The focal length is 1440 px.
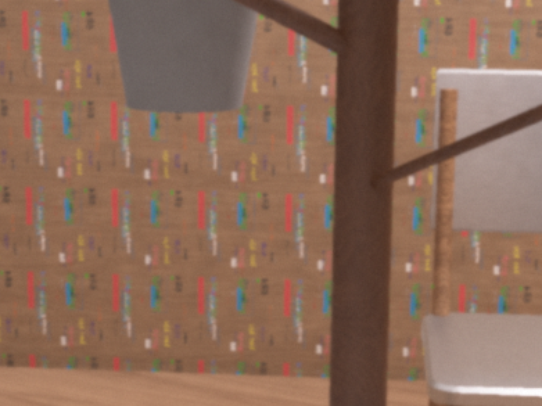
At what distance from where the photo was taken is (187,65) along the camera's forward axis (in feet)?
2.41

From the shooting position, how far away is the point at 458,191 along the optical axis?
226.5cm

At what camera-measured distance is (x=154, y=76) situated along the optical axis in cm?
73.8

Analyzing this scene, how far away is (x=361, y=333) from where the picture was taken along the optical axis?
2.147 ft

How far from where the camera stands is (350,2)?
0.63 m

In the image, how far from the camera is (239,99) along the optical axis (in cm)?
75.9

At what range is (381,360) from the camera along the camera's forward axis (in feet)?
2.17
